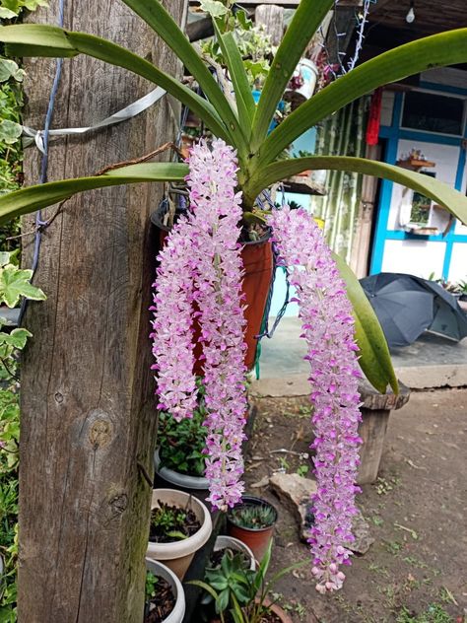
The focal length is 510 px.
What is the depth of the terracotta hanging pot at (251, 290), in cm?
89.6
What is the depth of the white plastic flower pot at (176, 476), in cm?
222.9
